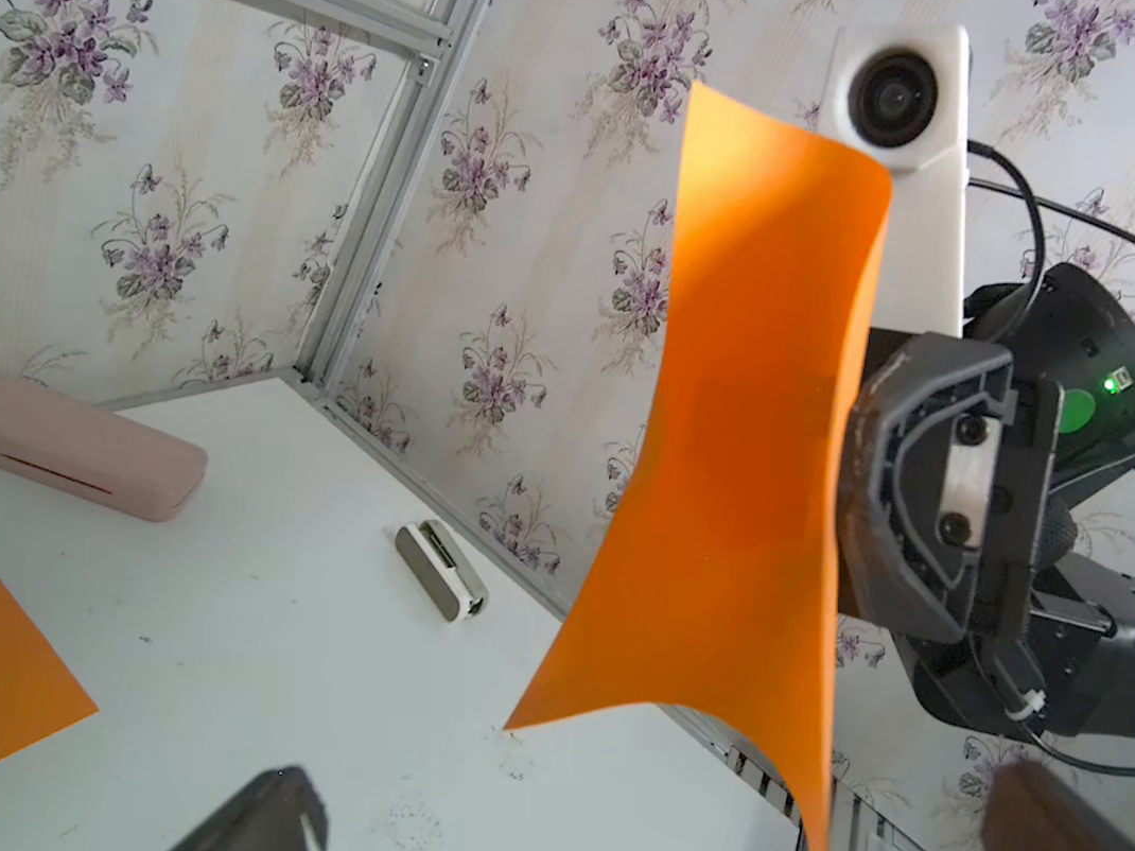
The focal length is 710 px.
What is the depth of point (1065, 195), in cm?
62.6
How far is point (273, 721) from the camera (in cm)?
49.5
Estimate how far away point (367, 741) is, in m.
0.521
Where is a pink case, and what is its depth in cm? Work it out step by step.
Position in the image: (14, 426)
Edges: (57, 487), (88, 404)
Size in the image = √((88 − 57)² + (487 − 404)²) = 89 px
Real size ≈ 6.8 cm
Depth = focal length × real size ÷ size in the image = 710 × 6.8 ÷ 89 = 54.2 cm
